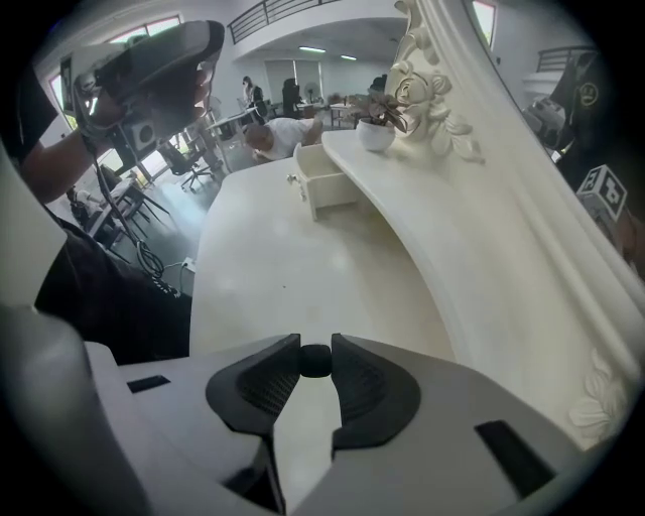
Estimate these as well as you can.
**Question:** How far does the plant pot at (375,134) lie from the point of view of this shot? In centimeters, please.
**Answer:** I'd say 17.9 centimeters.

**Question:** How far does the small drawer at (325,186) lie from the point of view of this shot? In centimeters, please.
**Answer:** I'd say 21.8 centimeters.

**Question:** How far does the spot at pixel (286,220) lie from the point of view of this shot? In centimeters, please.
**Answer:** I'd say 27.0 centimeters.

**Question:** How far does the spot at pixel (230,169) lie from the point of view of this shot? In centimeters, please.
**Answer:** I'd say 191.4 centimeters.

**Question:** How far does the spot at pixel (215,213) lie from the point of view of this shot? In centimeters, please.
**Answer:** I'd say 31.9 centimeters.

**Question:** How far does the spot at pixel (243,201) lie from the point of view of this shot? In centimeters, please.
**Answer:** I'd say 32.3 centimeters.

